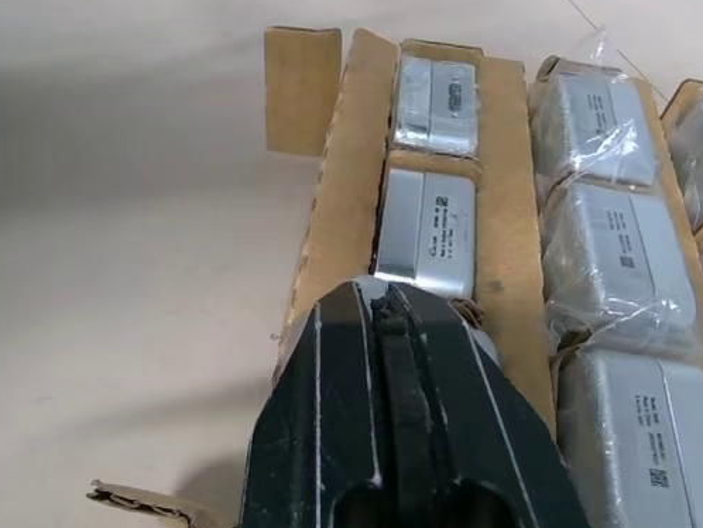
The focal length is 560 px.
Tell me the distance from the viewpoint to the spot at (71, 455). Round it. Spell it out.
Fourteen centimetres.
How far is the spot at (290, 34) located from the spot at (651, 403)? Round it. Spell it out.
Fourteen centimetres.
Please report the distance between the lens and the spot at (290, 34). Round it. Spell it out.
Seventeen centimetres.
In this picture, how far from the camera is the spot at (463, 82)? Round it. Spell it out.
Seventeen centimetres.
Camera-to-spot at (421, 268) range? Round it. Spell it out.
Thirteen centimetres.
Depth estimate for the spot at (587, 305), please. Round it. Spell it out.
Thirteen centimetres.
